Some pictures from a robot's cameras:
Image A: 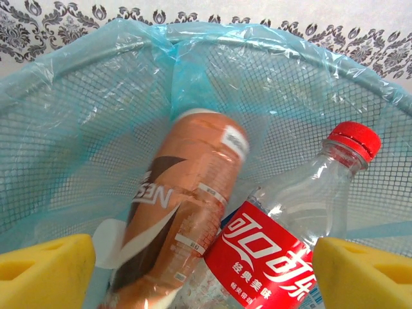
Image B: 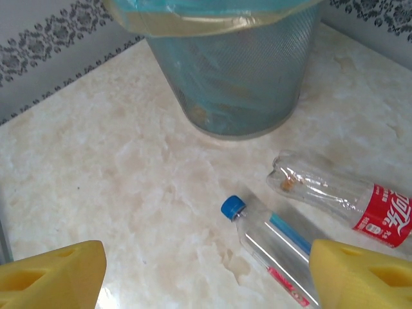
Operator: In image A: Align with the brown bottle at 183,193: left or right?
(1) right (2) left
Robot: (2)
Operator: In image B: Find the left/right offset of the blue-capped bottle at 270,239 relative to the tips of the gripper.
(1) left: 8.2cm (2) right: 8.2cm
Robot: (2)
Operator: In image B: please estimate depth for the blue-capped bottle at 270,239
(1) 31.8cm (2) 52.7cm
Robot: (1)
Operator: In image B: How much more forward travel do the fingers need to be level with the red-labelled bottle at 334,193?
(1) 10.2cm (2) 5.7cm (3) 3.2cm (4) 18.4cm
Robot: (4)
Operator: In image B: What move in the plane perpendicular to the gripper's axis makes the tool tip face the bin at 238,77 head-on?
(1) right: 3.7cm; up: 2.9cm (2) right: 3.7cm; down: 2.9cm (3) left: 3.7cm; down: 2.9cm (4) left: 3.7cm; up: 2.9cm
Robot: (1)
